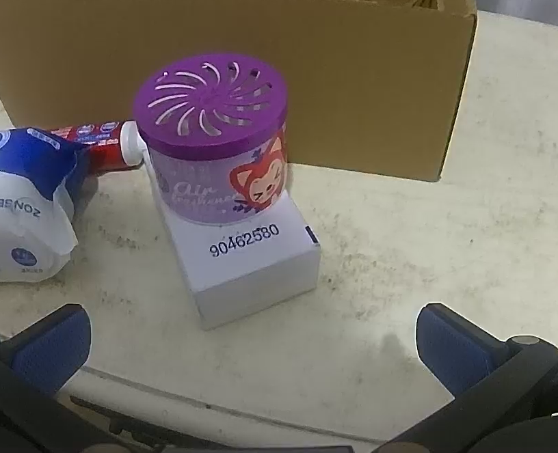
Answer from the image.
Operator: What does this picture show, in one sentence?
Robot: A robot gripper's view of a pale tabletop with a purple air freshener resting on a white box, beside a blue-and-white packet, a red tube and a cardboard box.
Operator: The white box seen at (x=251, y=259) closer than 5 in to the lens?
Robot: No.
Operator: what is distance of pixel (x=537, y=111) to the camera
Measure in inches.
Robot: 13.7 in.
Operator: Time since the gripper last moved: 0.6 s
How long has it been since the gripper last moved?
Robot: 0.6 seconds
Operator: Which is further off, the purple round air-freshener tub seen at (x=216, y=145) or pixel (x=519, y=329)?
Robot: Pixel (x=519, y=329).
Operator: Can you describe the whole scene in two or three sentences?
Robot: Several household items sit on a worn, off-white surface, including a purple-lidded air freshener on top of a white box. To the left are a blue-and-white packet and a red tube with a white cap, and a brown cardboard box stands at the back. Two gripper fingers with blue pads reach in from the lower corners.
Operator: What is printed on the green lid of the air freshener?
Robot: The lid isn't green; it is purple, with curved slots cut into it.
